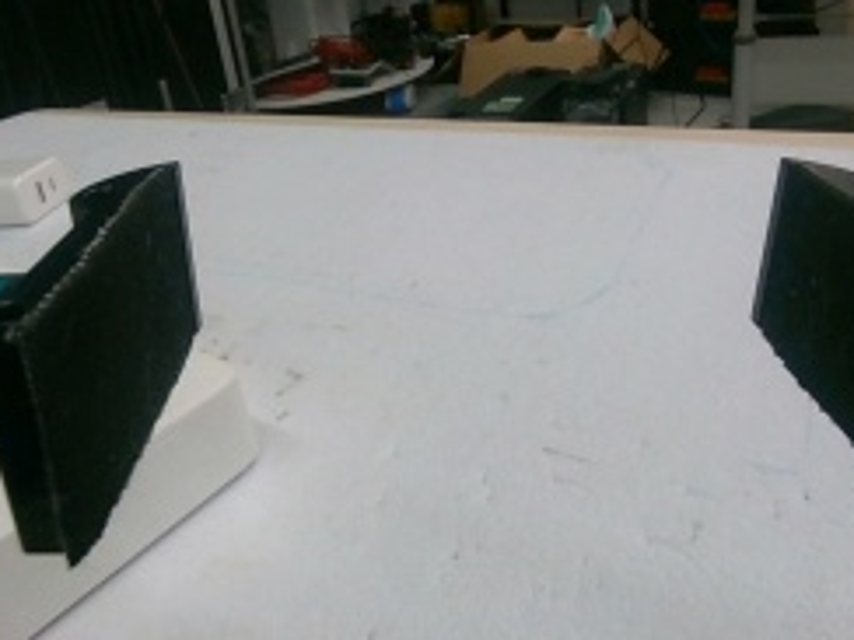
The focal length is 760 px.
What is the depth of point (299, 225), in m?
0.380
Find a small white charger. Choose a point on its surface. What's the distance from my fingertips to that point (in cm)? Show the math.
Where the fingertips would meet: pixel (476, 291), depth ≈ 11.2 cm
Small white charger: pixel (5, 194), depth ≈ 42.0 cm
Forward = object depth - fingertip depth = 42.0 - 11.2 = 30.8 cm
Right of the fingertips ≈ -23.7 cm
Down from the fingertips ≈ -3.6 cm
Distance = sqrt(forward^2 + right^2 + down^2) = sqrt(30.8^2 + (-23.7)^2 + (-3.6)^2) = 39.0 cm
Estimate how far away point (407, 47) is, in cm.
334.5
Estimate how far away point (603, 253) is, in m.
0.315
